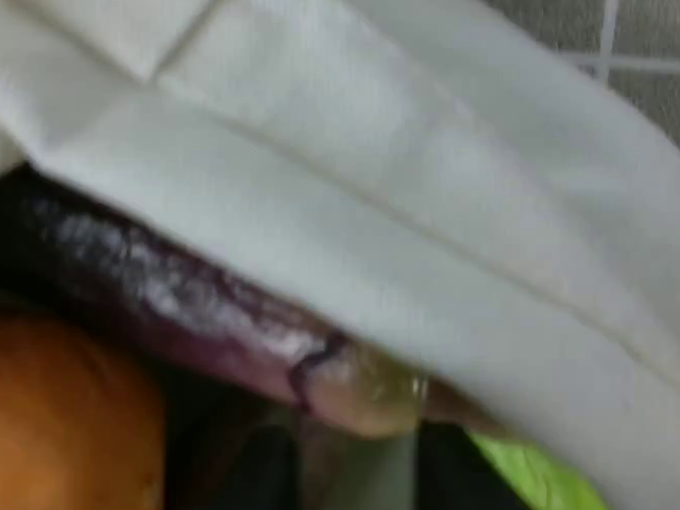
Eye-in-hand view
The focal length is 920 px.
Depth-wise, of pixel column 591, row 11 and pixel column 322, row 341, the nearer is pixel column 322, row 341.
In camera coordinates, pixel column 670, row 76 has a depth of 0.213 m.
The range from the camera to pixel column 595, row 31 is 0.209 m.
